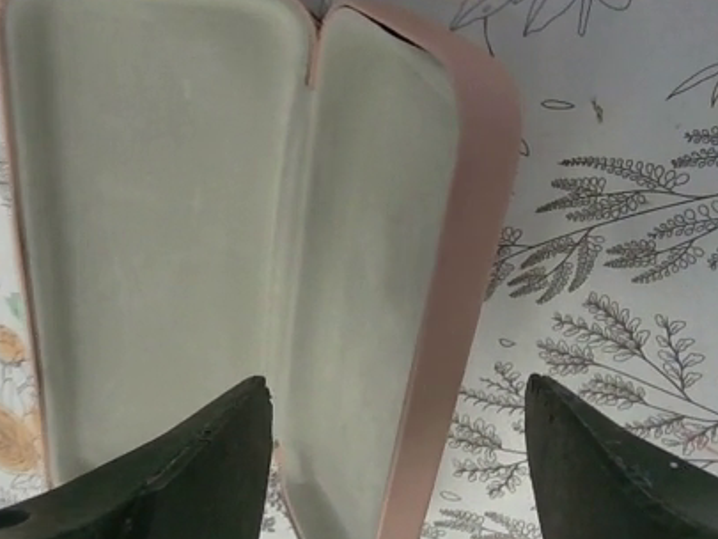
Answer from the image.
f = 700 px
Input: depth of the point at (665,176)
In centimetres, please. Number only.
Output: 15.9
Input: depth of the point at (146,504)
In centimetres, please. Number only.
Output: 8.2
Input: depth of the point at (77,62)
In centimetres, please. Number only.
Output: 16.2
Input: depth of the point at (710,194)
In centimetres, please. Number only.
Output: 15.7
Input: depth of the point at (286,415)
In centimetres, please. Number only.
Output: 23.7
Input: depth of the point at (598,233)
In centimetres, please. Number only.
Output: 17.1
